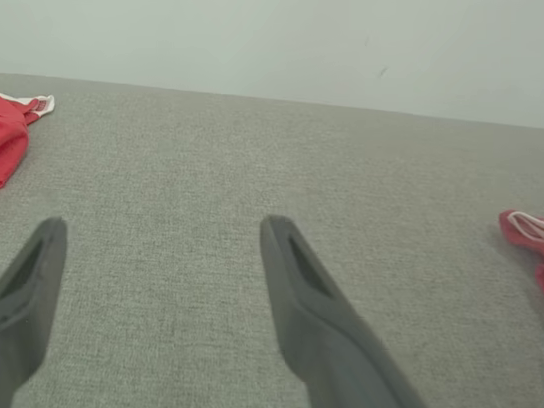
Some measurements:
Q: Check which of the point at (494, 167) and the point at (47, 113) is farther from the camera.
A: point at (494, 167)
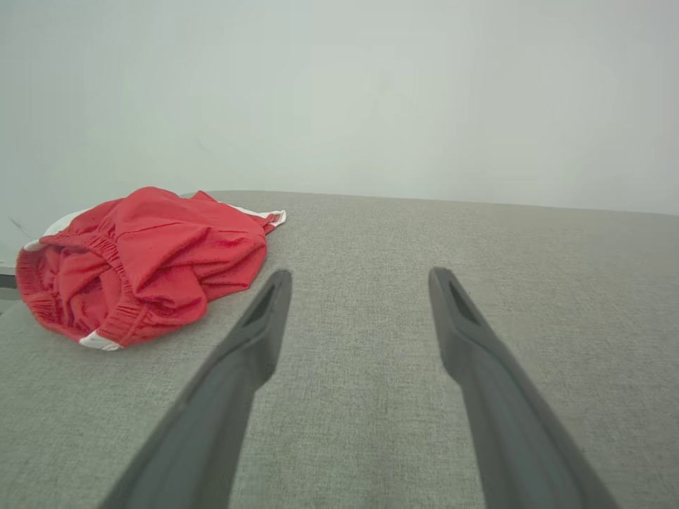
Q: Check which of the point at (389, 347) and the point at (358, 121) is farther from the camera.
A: point at (358, 121)
